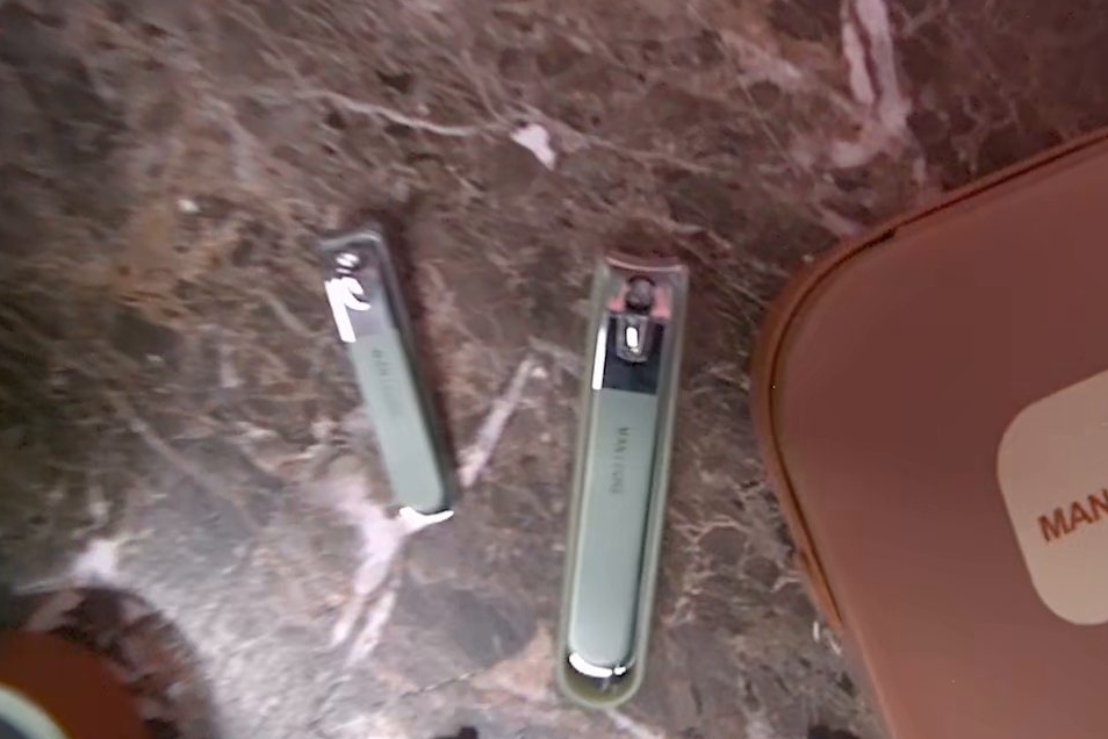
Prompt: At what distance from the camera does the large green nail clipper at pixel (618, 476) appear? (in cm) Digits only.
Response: 15.2

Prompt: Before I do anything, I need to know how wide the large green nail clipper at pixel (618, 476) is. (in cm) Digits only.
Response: 1.8

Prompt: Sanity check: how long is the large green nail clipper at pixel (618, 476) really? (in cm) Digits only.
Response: 8.8

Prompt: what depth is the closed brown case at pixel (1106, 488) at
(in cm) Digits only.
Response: 13.7

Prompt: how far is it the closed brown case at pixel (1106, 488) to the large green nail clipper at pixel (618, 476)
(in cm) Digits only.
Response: 8.7

